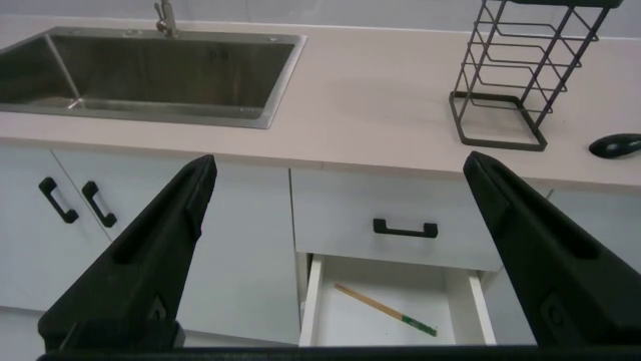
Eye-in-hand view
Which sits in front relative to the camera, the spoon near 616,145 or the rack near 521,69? spoon
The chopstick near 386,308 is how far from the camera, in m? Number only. 0.715
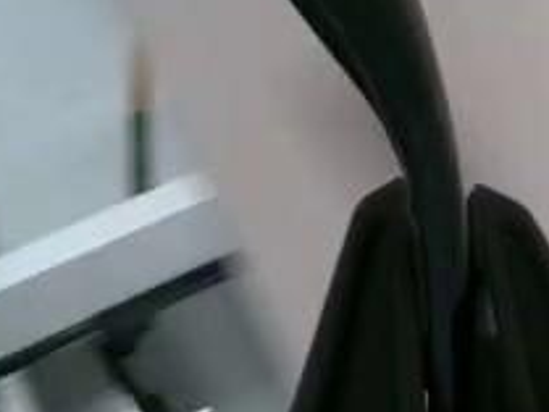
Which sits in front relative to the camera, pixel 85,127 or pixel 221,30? pixel 221,30
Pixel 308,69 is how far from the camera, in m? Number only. 0.195
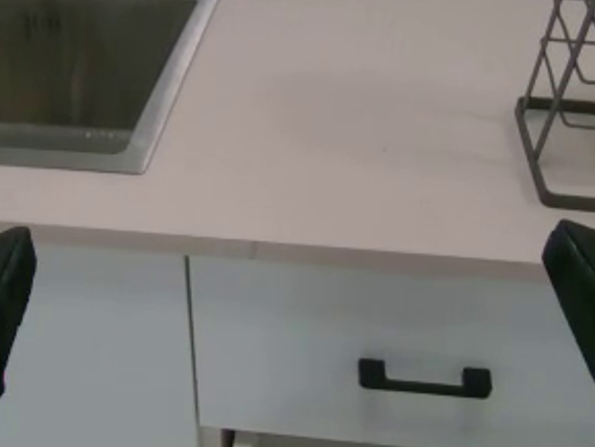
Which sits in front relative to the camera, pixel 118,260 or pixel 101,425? pixel 118,260
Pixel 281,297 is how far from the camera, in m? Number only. 0.489
